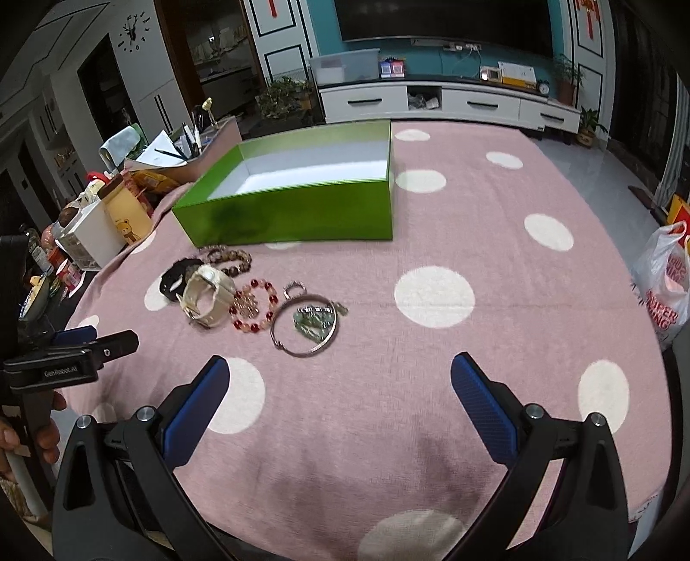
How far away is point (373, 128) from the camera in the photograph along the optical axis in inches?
14.26

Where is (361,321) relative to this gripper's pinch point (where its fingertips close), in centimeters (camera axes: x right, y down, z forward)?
(1.6, -0.2, 9.2)

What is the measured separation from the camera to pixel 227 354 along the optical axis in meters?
0.221

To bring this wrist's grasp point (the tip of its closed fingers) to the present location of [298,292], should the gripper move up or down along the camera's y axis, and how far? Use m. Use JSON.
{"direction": "up", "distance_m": 0.025}

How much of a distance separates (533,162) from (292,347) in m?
0.504

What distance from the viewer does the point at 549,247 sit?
0.763 ft

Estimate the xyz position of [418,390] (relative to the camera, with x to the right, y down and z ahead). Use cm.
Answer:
(5.6, 7.9, 17.4)

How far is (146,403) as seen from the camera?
0.193 m

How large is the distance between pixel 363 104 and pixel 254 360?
73.33 inches

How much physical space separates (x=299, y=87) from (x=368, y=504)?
2191 millimetres

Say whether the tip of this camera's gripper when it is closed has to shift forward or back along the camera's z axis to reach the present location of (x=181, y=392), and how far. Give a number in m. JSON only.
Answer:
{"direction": "back", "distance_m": 0.053}

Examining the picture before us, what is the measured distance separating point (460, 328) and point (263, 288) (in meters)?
0.192

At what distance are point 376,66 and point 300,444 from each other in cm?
195.3

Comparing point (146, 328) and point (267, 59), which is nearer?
point (146, 328)

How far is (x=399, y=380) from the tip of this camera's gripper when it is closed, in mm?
77

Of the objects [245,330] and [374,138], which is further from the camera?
[374,138]

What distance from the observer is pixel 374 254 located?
270 millimetres

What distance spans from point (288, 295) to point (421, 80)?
1.827 meters

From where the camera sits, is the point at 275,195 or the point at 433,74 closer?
the point at 275,195

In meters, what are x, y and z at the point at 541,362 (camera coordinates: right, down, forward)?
(0.161, 0.066, 0.161)

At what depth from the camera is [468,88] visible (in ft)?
4.224

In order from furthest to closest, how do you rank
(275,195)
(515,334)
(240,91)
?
(240,91), (275,195), (515,334)

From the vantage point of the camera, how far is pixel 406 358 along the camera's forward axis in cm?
19.2

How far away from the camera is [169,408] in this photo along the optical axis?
0.221 feet

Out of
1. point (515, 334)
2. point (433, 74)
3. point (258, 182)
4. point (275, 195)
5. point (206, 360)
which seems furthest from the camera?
point (433, 74)

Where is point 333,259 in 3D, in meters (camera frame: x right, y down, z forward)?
(-0.008, -0.022, 0.276)

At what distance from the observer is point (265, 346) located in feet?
0.724
